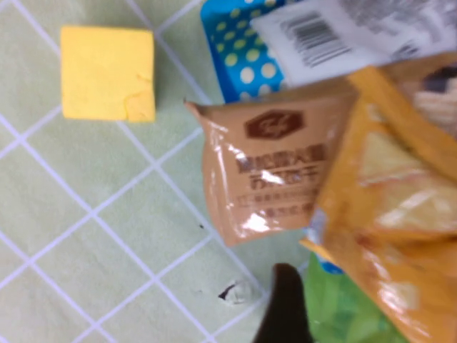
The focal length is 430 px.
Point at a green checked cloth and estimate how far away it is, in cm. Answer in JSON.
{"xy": [86, 229], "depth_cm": 21.6}
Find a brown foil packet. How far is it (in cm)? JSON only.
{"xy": [268, 172], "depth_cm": 15.5}
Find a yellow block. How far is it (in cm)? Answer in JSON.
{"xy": [107, 72], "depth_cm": 16.9}
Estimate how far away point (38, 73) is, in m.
0.20
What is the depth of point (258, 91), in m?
0.17
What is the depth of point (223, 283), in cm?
23.4
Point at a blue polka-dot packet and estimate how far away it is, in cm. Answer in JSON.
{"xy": [240, 43], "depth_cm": 18.0}
